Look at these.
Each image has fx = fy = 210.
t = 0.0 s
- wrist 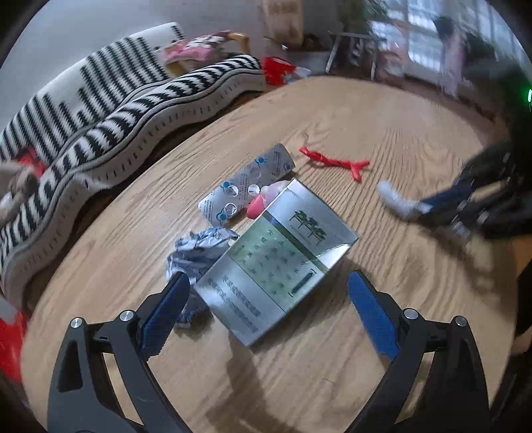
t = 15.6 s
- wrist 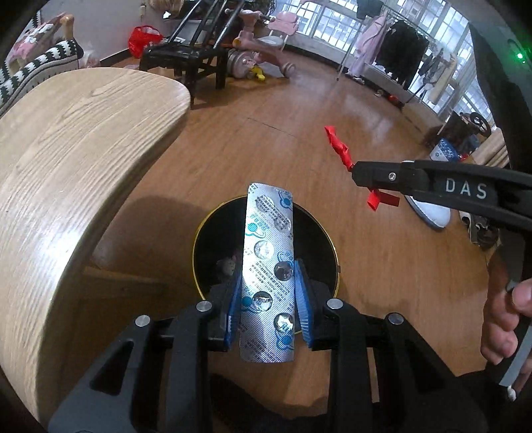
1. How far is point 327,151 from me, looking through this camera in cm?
Roughly 95.7 cm.
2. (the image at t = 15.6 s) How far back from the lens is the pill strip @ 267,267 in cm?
It's roughly 11.1 cm from the lens.
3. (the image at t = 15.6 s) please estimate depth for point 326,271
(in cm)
I'd estimate 34.7 cm.
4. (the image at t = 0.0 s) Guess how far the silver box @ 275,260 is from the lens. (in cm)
Somewhere near 12.0 cm.
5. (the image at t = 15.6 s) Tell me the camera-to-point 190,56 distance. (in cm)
It's about 67.3 cm away.
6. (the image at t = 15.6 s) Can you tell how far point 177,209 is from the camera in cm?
Point 177,209 sits about 58.0 cm away.
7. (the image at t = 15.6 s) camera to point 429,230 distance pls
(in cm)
88.6 cm, roughly.
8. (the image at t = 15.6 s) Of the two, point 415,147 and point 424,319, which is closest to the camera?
Point 424,319 is closer.
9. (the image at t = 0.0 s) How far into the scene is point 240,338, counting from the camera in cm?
11.1 cm or so.
